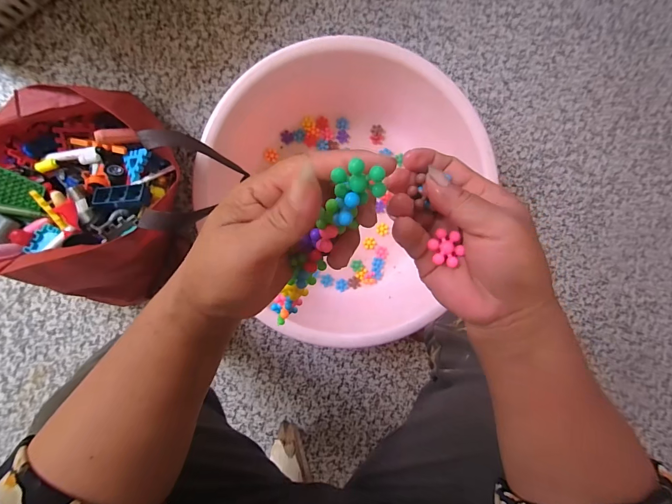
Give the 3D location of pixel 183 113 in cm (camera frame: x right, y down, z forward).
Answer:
(-30.4, -27.7, 67.3)

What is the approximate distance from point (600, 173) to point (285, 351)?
2.717ft

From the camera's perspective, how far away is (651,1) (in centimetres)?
78.8

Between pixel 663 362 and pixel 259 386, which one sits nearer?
pixel 259 386

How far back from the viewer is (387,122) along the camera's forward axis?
2.401 ft

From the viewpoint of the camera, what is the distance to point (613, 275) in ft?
2.631

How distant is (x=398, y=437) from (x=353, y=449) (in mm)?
380

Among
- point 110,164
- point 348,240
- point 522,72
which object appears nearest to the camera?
point 348,240

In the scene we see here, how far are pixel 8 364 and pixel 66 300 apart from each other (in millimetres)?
172

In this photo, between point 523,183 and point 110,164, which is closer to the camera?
point 110,164

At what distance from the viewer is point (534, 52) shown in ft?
2.468

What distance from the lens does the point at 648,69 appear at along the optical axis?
0.794m

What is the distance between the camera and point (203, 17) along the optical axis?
666mm

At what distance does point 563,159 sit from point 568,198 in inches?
3.60

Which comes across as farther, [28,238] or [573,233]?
[573,233]

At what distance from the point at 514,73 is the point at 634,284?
0.576 m

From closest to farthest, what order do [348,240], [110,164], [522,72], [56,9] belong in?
1. [348,240]
2. [110,164]
3. [56,9]
4. [522,72]

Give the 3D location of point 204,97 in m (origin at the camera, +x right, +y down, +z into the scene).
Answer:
(-0.264, -0.311, 0.675)

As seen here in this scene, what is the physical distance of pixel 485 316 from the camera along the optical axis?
0.217 m

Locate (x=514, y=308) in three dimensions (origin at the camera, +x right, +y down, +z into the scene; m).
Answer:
(0.111, 0.035, 0.208)

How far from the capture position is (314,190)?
150 mm

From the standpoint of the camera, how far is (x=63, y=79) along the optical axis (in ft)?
2.118

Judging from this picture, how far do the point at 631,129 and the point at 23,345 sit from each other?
4.630ft
